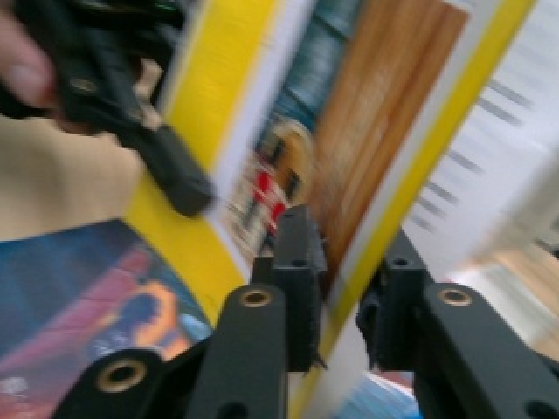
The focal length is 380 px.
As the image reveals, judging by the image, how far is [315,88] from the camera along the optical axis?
12.5 cm

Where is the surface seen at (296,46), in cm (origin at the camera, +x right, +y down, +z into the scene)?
(0.6, -5.7, 13.2)

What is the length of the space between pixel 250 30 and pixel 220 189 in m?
0.066

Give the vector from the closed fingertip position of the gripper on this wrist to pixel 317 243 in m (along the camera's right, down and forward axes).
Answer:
(-0.006, 0.001, -0.022)

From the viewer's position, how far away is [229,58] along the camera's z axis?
0.158 m

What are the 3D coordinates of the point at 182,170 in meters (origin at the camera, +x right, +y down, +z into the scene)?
(-0.040, -0.017, 0.162)

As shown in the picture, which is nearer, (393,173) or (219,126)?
(393,173)

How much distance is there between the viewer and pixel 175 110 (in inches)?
7.38

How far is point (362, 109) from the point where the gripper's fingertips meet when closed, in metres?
0.036

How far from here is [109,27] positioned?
179 mm

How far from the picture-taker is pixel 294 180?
134 millimetres

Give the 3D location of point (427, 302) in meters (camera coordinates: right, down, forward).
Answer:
(0.027, 0.017, 0.067)

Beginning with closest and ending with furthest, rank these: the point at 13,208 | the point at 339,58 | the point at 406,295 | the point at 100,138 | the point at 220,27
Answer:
1. the point at 406,295
2. the point at 339,58
3. the point at 220,27
4. the point at 13,208
5. the point at 100,138

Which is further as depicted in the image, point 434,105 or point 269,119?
point 269,119

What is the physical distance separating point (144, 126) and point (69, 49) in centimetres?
4.1

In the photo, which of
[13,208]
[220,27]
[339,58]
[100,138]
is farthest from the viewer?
[100,138]

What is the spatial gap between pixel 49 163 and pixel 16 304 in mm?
173

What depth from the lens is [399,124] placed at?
0.090 meters

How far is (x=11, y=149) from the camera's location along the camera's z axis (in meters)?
0.298

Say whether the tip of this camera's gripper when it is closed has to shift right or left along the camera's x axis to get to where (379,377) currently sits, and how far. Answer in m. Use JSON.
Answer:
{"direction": "right", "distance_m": 0.032}

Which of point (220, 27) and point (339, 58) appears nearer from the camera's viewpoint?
point (339, 58)

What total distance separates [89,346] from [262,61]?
13.2 cm

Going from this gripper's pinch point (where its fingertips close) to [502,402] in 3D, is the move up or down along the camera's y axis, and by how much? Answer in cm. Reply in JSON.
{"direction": "down", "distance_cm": 1.7}

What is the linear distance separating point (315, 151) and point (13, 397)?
133mm

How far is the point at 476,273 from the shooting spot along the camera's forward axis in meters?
0.363

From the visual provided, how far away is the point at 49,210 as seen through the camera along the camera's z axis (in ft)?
0.871

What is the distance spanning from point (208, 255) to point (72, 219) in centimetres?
13.9
